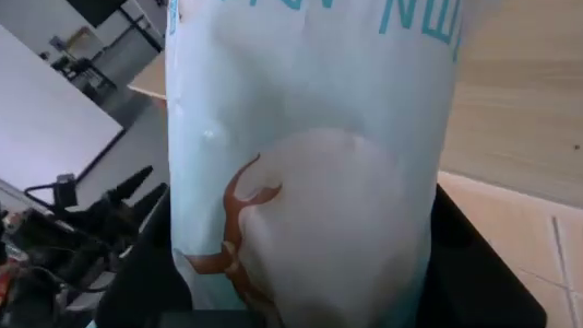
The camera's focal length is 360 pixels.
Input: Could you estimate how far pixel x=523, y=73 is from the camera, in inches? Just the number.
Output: 14.2
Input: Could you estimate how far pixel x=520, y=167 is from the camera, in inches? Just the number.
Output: 11.8
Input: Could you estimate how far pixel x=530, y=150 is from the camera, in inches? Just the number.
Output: 12.0
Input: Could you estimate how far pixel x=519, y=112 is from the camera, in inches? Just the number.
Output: 13.2
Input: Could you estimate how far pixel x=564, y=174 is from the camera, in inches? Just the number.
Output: 10.9
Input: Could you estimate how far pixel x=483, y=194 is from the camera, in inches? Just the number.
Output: 11.9
